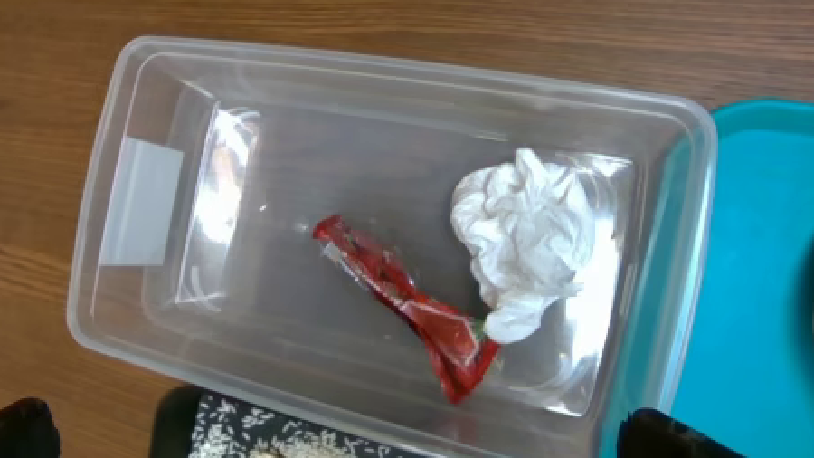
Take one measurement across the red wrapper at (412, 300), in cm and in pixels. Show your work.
True size ≈ 12.9 cm
Opposite edges: (343, 219), (481, 379)
Apparent size = √((481 - 343)² + (379 - 219)²) = 211 px
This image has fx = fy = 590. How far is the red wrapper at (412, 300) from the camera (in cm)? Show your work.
Depth = focal length × true size / apparent size = 590 × 12.9 / 211 = 36.1 cm
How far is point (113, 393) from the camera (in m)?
0.459
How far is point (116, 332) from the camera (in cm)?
36.6
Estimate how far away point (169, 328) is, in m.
0.424
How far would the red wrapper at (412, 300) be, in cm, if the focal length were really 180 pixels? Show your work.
Depth = focal length × true size / apparent size = 180 × 12.9 / 211 = 11.0 cm
